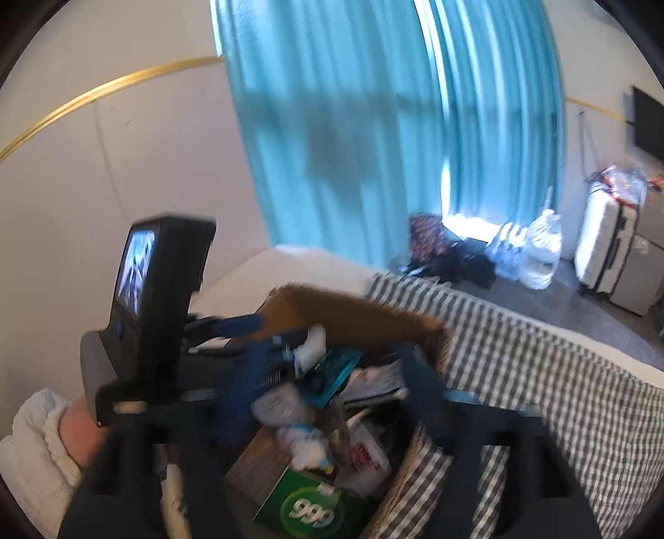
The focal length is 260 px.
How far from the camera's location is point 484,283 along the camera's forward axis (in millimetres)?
1248

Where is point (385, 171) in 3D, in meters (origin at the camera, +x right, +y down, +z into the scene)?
(0.239, -0.482, 1.078)

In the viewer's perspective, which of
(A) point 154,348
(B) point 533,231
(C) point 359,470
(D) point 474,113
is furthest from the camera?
(D) point 474,113

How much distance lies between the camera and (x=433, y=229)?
4.945ft

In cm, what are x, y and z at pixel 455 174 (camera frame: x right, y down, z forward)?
(92.9, -78.1, 166.9)

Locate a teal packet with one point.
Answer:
(332, 373)

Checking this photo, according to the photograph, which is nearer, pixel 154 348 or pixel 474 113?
pixel 154 348

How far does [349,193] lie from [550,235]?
109.7 centimetres

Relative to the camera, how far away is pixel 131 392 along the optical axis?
7.8 cm

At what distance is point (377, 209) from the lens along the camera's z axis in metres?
1.088

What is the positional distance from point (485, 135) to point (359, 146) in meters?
1.201

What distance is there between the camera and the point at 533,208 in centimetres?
137.4

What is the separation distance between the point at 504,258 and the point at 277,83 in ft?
4.633

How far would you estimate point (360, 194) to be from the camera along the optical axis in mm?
932

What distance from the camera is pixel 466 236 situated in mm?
1608

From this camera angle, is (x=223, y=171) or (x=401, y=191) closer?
(x=223, y=171)

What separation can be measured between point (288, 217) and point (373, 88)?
2.220 feet

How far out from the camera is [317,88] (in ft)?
2.138
